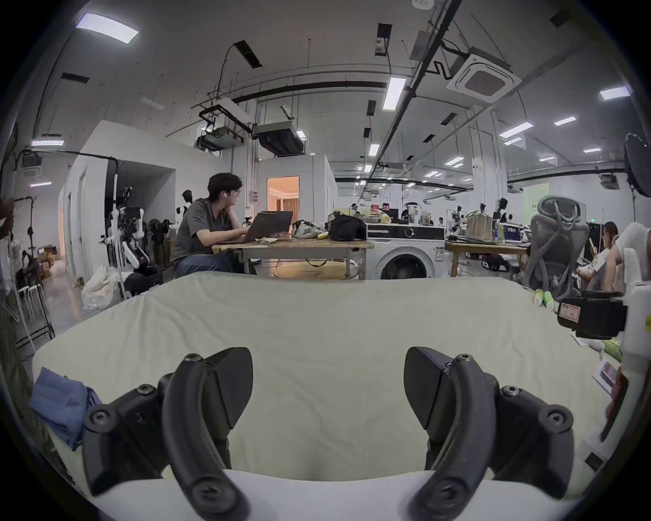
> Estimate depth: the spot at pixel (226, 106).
275.1 centimeters
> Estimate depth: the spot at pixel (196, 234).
109.0 centimeters
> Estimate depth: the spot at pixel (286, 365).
35.5 centimeters
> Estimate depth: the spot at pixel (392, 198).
763.3 centimeters
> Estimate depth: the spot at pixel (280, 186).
629.2 centimeters
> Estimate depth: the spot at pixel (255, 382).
29.9 centimeters
